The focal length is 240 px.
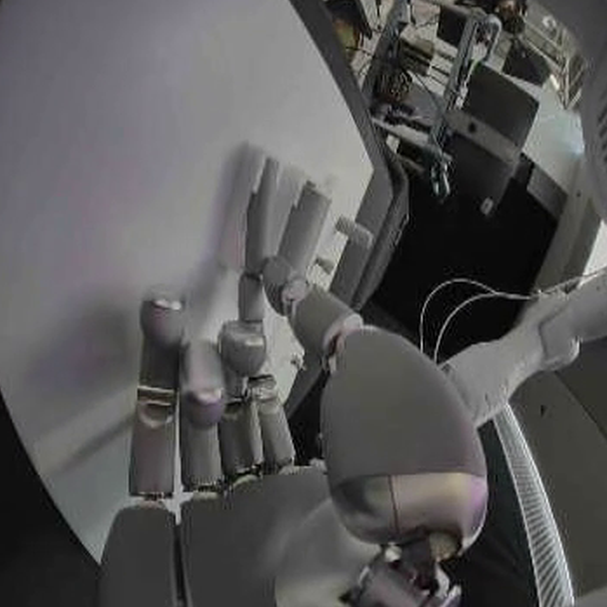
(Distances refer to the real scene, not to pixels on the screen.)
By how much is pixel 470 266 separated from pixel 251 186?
6.887 ft

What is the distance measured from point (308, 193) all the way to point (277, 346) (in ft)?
0.545

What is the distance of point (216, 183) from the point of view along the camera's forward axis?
4.20 inches

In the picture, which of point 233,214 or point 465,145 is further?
point 465,145

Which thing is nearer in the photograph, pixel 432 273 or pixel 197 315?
pixel 197 315

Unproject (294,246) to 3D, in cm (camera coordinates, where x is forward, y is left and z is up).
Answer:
(15.5, 0.6, 3.1)

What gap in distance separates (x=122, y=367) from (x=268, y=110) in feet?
0.432

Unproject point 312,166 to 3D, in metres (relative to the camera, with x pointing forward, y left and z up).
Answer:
(0.177, -0.007, 0.088)

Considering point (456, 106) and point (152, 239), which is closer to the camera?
point (152, 239)

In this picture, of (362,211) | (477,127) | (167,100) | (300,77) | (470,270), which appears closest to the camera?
(167,100)

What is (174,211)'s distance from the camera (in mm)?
92

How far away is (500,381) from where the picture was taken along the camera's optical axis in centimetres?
31.4

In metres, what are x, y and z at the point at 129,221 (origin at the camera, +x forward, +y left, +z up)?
(0.074, 0.067, 0.027)

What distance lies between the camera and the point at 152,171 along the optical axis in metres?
0.075

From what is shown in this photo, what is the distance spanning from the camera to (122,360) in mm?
92

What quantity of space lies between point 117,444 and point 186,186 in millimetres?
123

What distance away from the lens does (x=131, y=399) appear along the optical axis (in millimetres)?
105

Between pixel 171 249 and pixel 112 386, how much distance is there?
6.3 centimetres

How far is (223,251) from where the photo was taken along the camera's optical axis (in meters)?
0.132

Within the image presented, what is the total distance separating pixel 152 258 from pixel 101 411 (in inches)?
2.72

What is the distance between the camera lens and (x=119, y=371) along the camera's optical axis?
0.092 m

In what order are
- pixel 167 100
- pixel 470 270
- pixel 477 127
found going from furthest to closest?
pixel 470 270
pixel 477 127
pixel 167 100

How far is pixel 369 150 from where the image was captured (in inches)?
11.73
